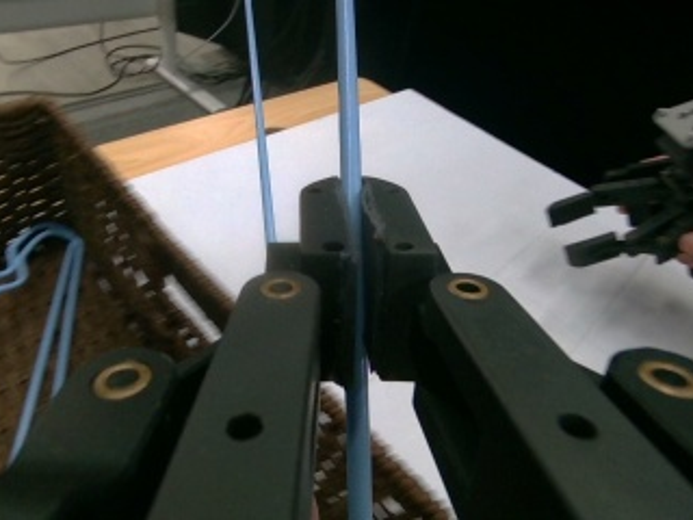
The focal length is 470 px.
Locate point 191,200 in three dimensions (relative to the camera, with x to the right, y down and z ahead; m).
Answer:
(-0.149, -0.057, 0.442)

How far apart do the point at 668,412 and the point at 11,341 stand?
1.164 ft

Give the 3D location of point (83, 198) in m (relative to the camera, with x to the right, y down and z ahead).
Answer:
(-0.185, -0.043, 0.315)

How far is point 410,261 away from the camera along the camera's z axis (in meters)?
0.09

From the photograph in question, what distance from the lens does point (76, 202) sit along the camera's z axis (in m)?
0.33

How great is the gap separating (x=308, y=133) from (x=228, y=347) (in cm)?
54.4

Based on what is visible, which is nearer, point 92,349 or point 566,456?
point 566,456

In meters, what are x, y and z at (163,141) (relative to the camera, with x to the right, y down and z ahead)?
(-0.214, -0.138, 0.533)

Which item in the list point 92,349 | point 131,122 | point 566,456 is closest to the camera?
point 566,456

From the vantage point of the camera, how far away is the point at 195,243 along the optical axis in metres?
0.40

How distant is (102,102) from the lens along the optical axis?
169.4cm

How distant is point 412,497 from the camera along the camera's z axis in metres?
0.18

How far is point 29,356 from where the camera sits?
292mm

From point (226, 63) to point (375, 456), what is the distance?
222.8 cm

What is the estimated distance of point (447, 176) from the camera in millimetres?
572

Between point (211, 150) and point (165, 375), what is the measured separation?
1.705ft

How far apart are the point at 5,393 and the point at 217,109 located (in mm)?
1674

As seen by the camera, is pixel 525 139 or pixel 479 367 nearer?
pixel 479 367

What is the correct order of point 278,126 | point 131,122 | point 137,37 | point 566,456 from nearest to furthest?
1. point 566,456
2. point 278,126
3. point 131,122
4. point 137,37

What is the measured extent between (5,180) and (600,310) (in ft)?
1.68

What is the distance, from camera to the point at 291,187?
49.0cm

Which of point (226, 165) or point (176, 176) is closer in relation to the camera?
point (176, 176)

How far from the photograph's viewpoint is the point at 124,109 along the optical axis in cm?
169.8
